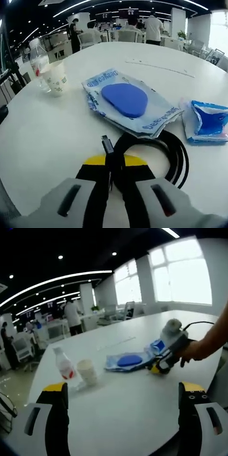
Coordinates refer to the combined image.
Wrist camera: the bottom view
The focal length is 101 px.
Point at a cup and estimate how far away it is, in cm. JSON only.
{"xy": [87, 371], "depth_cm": 30.9}
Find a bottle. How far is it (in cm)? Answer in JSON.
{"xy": [64, 364], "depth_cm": 27.6}
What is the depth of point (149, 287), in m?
2.691
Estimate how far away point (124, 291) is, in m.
3.860
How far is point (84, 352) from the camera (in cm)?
60.9
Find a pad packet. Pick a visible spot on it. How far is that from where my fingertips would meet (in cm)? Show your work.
Where the fingertips would meet: at (120, 380), depth ~ 12.4 cm
Pad packet: at (127, 362), depth ~ 42.7 cm
Ahead = object depth - fingertip depth = 42.7 - 12.4 = 30.3 cm
Right of the fingertips ~ 2.5 cm
Down from the fingertips ~ 3.6 cm
Distance = sqrt(ahead**2 + right**2 + down**2) = sqrt(30.3**2 + 2.5**2 + 3.6**2) = 30.6 cm
